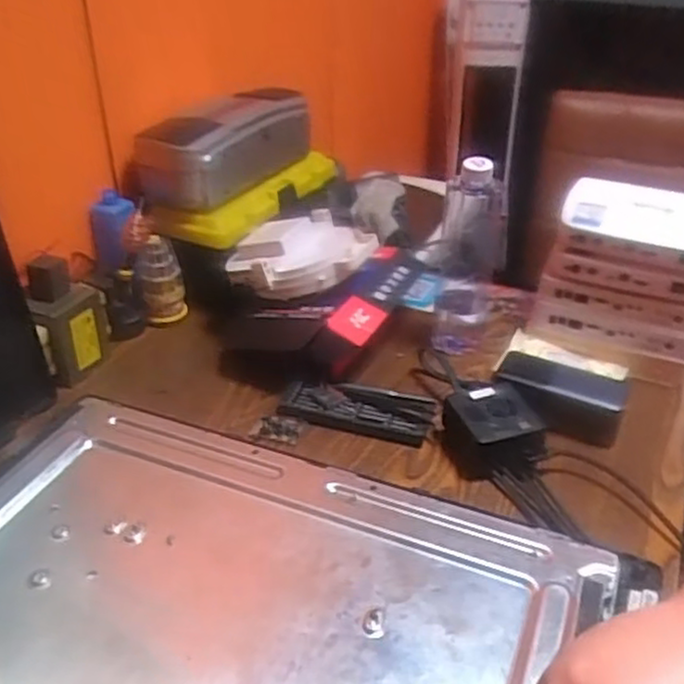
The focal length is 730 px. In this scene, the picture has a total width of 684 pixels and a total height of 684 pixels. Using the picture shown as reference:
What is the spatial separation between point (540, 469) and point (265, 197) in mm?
448

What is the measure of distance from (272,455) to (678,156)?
3.384ft

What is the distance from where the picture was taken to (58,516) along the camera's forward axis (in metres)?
0.594

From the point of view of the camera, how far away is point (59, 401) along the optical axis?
72.7cm

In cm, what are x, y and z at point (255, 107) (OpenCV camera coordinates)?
(-9.8, -26.4, 82.3)

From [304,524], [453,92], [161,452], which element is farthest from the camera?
[453,92]

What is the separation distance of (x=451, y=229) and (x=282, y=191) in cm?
33.6

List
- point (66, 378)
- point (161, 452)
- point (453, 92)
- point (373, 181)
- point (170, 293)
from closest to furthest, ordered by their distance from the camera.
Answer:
point (161, 452), point (66, 378), point (170, 293), point (373, 181), point (453, 92)

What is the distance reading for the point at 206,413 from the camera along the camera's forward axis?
2.429 feet

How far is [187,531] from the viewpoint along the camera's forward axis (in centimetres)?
59.1

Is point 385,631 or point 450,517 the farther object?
point 450,517

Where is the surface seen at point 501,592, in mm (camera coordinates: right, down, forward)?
(120, 188, 549)

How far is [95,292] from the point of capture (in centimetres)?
75.5

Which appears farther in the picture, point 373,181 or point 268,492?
point 373,181

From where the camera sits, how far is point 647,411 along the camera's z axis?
76.1 centimetres

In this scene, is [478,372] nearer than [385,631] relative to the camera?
No

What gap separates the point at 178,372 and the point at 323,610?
0.332 m

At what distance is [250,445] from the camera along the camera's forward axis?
0.664 m

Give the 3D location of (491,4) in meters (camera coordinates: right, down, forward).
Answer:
(0.273, -0.616, 1.332)

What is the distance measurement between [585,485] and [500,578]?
159 mm

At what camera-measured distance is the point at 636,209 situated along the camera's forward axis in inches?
30.48

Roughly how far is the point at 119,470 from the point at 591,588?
0.400 m

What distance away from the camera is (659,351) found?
785 millimetres
